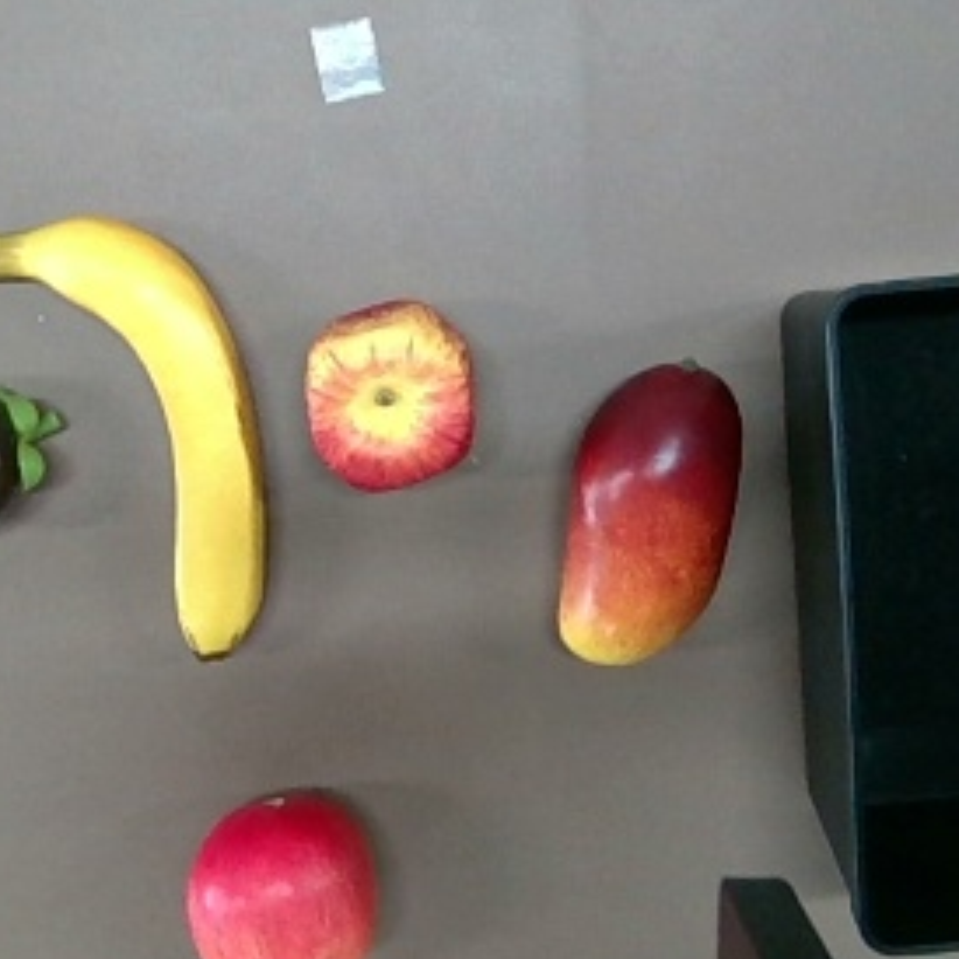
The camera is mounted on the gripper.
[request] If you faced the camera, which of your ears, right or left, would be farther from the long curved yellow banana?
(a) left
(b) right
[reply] (a) left
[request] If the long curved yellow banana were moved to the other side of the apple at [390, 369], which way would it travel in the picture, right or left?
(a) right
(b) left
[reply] (a) right
